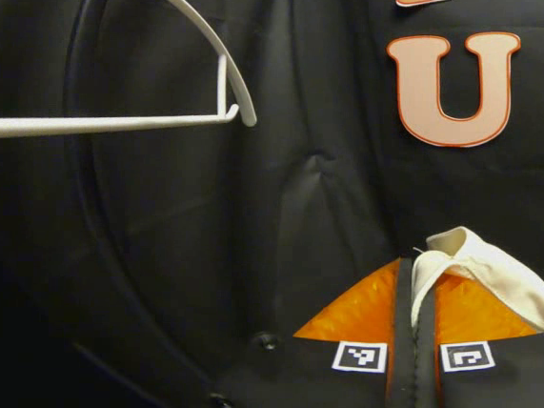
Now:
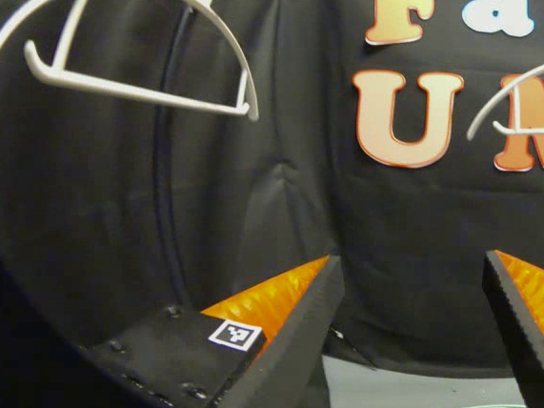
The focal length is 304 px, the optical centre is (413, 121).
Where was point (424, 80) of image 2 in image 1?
[473, 43]
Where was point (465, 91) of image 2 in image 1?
[523, 51]
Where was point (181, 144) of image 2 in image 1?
[187, 154]
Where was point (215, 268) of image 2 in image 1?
[250, 285]
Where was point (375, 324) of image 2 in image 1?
hidden
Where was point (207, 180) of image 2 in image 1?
[226, 189]
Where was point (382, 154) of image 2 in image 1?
[431, 134]
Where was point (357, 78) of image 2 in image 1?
[392, 48]
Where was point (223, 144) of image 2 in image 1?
[242, 143]
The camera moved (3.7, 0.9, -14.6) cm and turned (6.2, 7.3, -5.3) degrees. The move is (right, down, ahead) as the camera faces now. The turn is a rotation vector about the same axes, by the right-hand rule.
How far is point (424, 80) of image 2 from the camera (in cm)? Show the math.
In image 1: (473, 43)
Lens distortion: too large to triangulate
Depth ≈ 92.2 cm
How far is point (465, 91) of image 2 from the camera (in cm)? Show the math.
In image 1: (523, 51)
Lens distortion: too large to triangulate
Depth ≈ 90.9 cm
